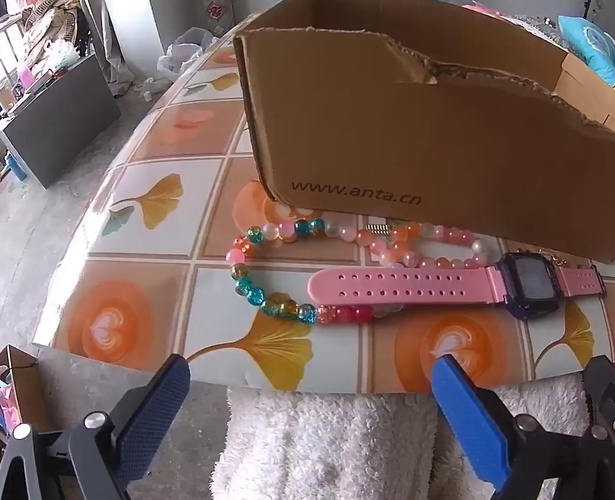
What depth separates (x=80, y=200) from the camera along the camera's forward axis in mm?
902

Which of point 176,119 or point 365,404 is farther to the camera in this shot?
point 176,119

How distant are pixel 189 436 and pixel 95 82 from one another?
1489 mm

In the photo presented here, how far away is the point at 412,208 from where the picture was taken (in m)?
0.171

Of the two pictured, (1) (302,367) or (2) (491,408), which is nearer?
(2) (491,408)

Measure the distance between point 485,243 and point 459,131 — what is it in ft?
0.287

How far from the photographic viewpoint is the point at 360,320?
14.6 cm

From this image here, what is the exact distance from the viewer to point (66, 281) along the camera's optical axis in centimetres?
16.6

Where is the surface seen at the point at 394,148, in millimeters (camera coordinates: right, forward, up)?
(42, 138, 50)

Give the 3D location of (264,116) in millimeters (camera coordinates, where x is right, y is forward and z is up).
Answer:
(-20, 133, 64)

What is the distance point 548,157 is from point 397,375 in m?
0.139

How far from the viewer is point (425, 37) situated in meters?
0.253

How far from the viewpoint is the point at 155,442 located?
0.070 metres

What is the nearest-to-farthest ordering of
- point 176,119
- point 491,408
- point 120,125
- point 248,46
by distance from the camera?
1. point 491,408
2. point 248,46
3. point 176,119
4. point 120,125

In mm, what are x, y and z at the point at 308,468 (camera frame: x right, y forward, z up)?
(0, 119, -106)

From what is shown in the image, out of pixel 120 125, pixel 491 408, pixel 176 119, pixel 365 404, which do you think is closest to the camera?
pixel 491 408

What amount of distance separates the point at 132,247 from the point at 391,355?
0.174m

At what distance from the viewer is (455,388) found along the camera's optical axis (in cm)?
8.2

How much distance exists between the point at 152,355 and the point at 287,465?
93mm

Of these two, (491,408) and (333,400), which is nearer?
(491,408)

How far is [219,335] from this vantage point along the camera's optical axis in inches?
5.79

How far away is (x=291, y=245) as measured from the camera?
17.6 cm

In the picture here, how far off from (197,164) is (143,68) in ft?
5.804
